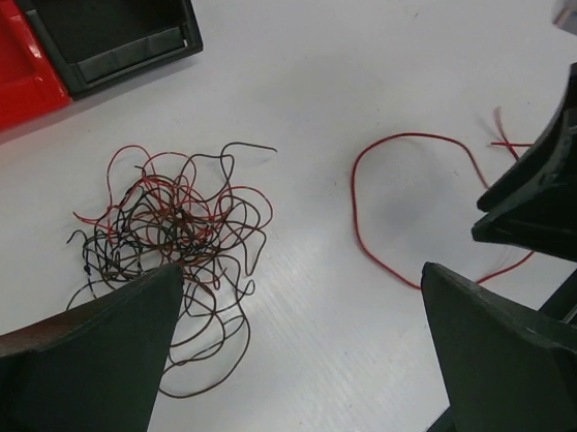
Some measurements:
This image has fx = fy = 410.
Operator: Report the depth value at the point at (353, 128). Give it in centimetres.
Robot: I'd say 41.9 cm.
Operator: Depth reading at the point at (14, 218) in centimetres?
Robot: The camera is 32.7 cm from the point at (14, 218).
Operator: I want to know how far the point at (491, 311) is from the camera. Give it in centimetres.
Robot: 9.4 cm or so.
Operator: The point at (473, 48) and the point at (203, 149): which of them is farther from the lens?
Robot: The point at (473, 48), it's more distant.
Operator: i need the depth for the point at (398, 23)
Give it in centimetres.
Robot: It's 47.4 cm away.
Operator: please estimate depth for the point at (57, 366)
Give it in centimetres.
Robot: The camera is 7.6 cm from the point at (57, 366).
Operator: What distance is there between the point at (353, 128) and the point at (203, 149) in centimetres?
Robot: It comes to 15.3 cm.
